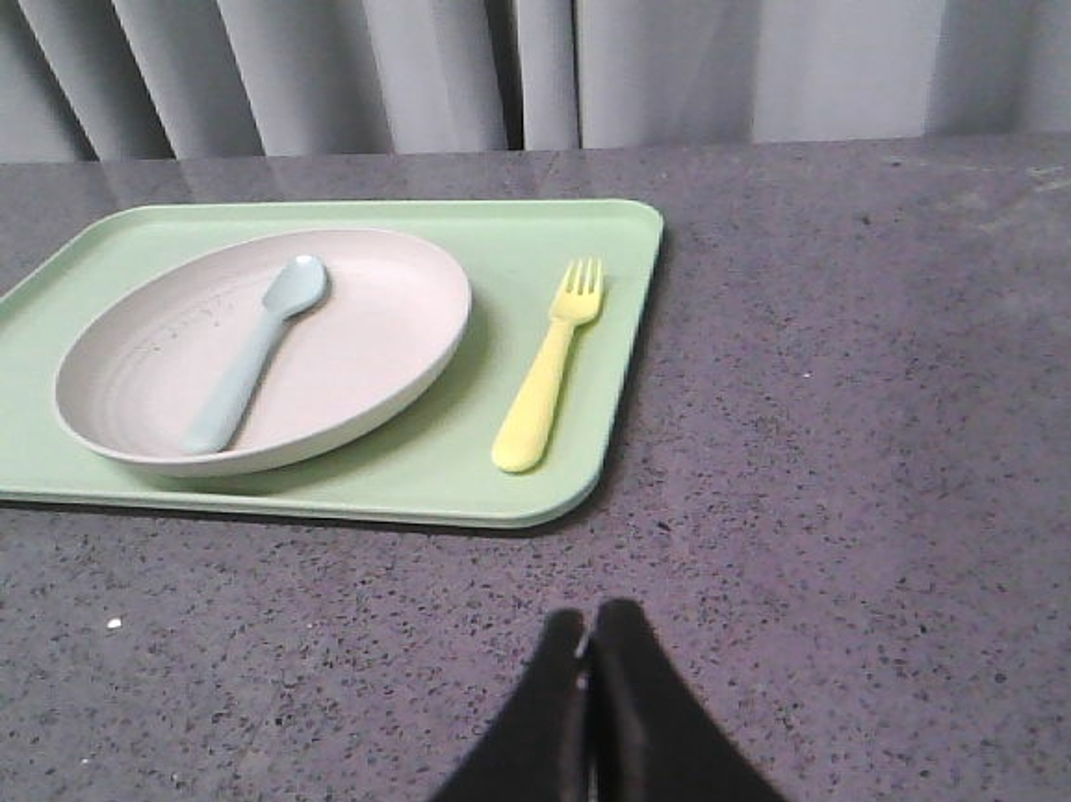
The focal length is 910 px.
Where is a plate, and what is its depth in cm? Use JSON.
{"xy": [353, 362], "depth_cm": 45.6}
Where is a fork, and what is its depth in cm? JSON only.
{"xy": [522, 440], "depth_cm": 38.8}
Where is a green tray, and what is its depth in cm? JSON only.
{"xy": [422, 468], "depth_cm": 39.1}
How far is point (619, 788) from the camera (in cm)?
7.6
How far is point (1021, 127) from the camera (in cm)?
60.7
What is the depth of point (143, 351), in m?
0.47
